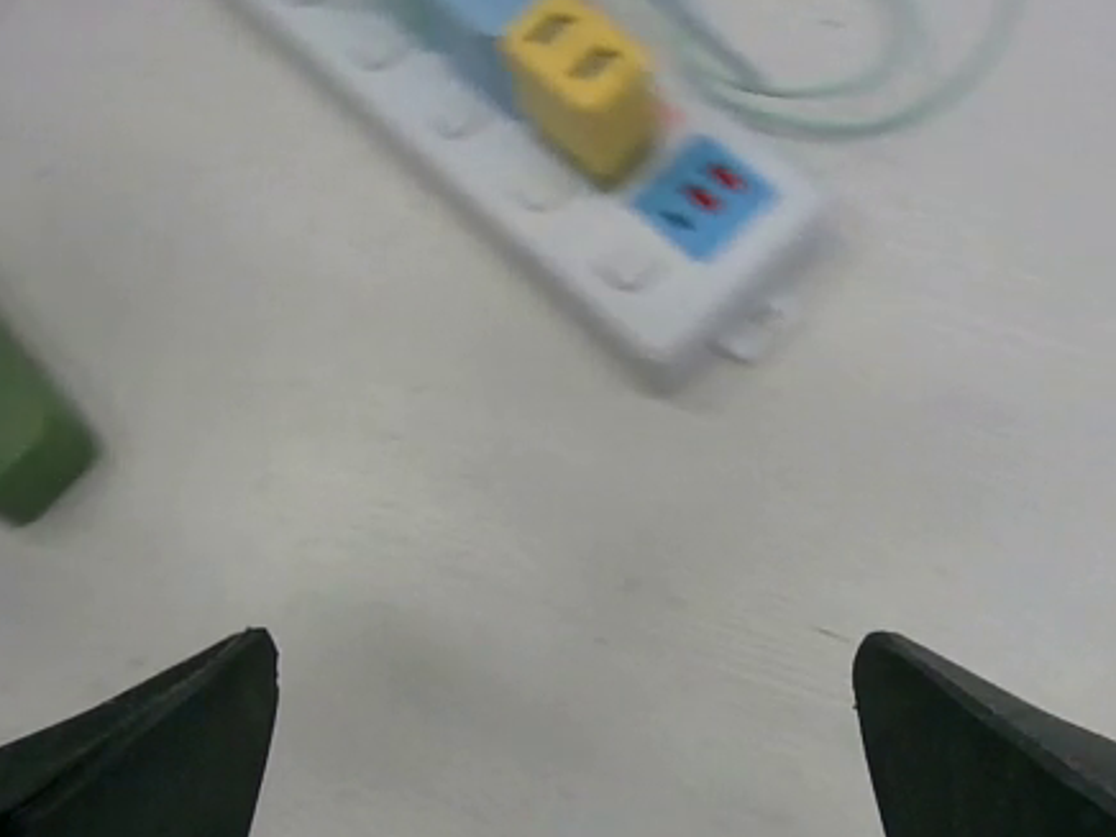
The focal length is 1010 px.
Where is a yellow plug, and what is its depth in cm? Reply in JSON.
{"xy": [584, 88], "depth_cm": 27.9}
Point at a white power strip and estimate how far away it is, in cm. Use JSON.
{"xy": [664, 305], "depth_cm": 30.9}
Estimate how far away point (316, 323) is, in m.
0.361
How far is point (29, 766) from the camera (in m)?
0.093
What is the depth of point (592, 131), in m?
0.289
